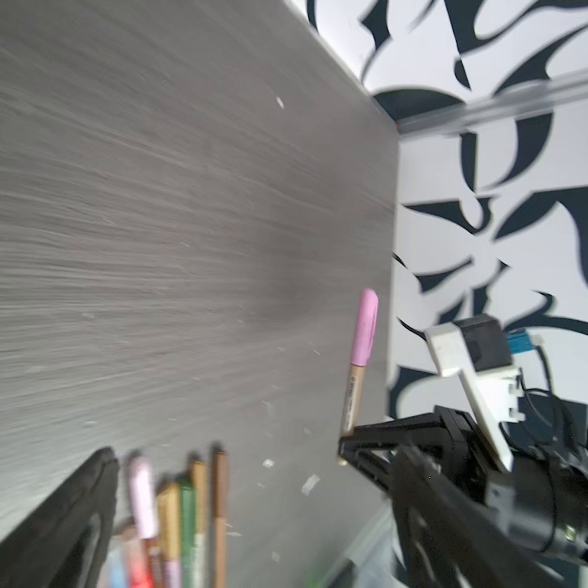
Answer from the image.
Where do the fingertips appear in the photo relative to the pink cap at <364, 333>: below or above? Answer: The fingertips appear below the pink cap at <364, 333> in the photo.
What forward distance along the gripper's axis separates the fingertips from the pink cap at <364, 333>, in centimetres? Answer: 16.1 centimetres from the fingertips.
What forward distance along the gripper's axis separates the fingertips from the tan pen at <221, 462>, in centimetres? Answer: 14.6 centimetres from the fingertips.
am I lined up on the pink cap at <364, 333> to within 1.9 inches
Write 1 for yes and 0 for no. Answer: 0
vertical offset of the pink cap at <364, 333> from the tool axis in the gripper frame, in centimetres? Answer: The gripper should go 7.0 centimetres down.
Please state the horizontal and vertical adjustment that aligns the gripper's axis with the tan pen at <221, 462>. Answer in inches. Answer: It's 1.0 inches left and 7.8 inches down in the gripper's frame.
